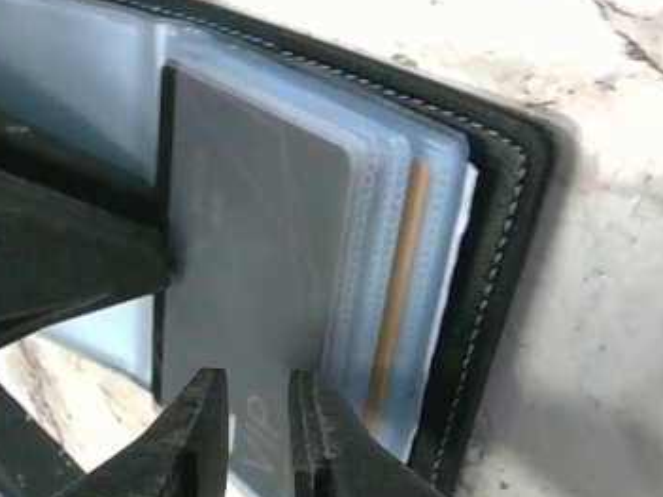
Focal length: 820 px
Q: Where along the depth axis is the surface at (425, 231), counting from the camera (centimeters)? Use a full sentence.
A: In this image, the depth of the surface at (425, 231) is roughly 13.5cm.
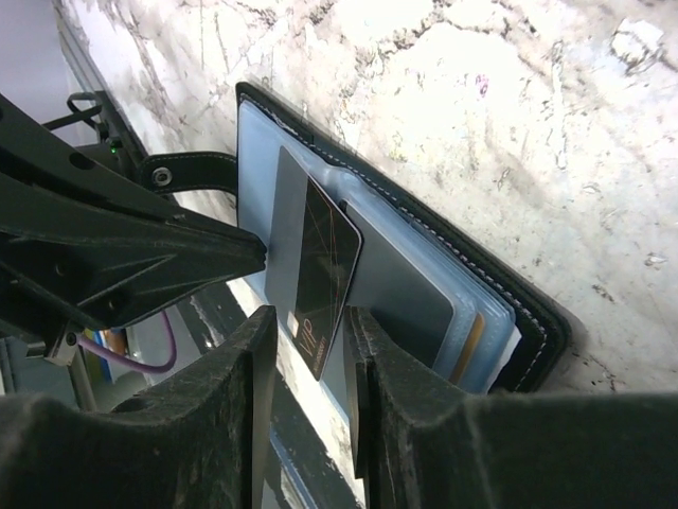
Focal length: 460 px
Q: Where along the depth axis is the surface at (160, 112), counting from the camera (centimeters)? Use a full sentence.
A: In this image, the depth of the surface at (160, 112) is roughly 31.4cm.
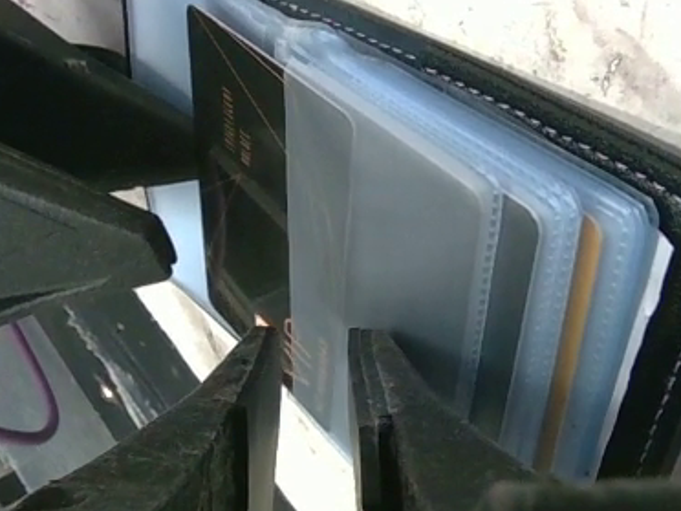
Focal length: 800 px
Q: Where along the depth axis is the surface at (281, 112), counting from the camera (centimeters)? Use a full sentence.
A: In this image, the depth of the surface at (281, 112) is roughly 14.8cm.
